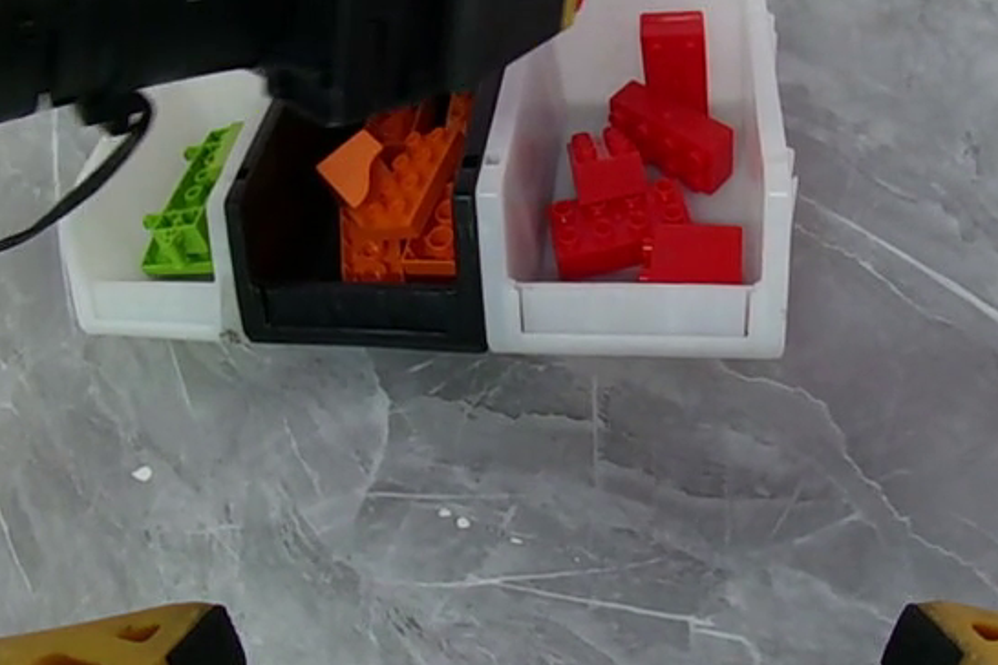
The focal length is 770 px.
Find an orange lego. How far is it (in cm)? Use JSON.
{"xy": [346, 167], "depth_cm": 36.2}
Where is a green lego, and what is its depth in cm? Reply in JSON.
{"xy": [180, 253], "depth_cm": 37.7}
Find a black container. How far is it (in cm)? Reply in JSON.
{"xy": [297, 298], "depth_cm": 33.0}
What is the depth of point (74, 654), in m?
0.066
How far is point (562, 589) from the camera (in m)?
0.281
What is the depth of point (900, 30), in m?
0.428
